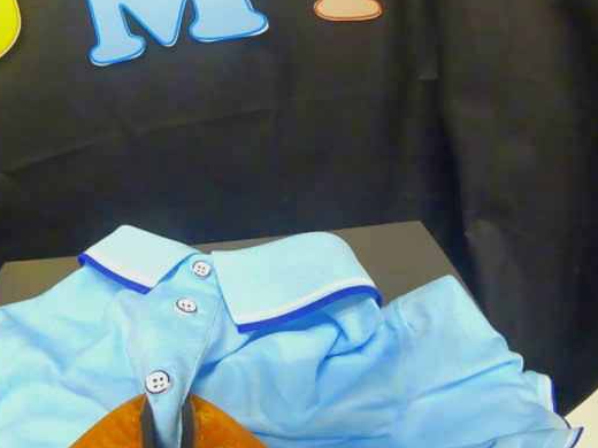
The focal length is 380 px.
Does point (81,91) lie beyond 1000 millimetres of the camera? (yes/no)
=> no
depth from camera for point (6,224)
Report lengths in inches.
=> Roughly 26.6 inches from the viewpoint.
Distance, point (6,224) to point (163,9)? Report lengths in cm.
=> My estimate is 66.0 centimetres.
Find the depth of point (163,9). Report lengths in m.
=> Estimated at 0.604 metres.
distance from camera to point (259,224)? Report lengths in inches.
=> 36.6 inches.
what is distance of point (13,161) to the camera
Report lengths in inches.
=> 24.8 inches.
